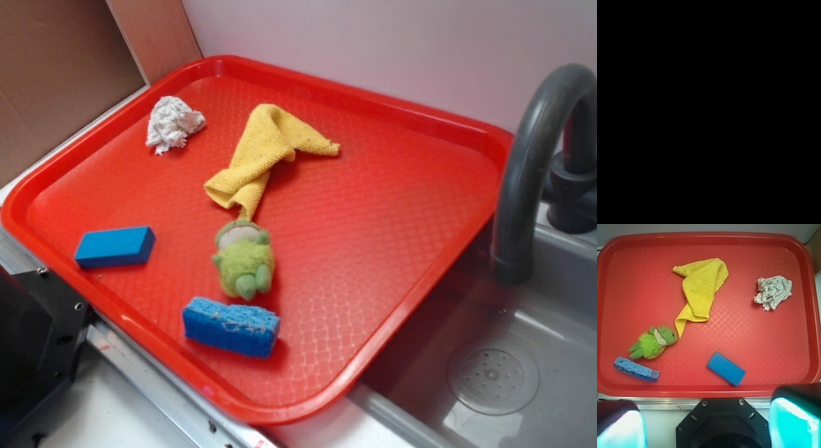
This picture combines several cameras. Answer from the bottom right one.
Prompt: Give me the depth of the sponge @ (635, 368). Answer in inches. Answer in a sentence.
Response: The z-distance from the camera to the sponge @ (635, 368) is 10.8 inches.

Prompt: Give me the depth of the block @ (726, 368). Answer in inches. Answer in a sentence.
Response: The z-distance from the camera to the block @ (726, 368) is 11.1 inches.

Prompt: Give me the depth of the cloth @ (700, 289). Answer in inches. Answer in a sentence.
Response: The z-distance from the camera to the cloth @ (700, 289) is 11.5 inches.

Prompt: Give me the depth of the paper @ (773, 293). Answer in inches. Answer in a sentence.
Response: The z-distance from the camera to the paper @ (773, 293) is 11.4 inches.

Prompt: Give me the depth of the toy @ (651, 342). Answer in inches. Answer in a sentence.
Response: The z-distance from the camera to the toy @ (651, 342) is 10.9 inches.

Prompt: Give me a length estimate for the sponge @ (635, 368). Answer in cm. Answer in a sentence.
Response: Tip to tip, the sponge @ (635, 368) measures about 7.6 centimeters.

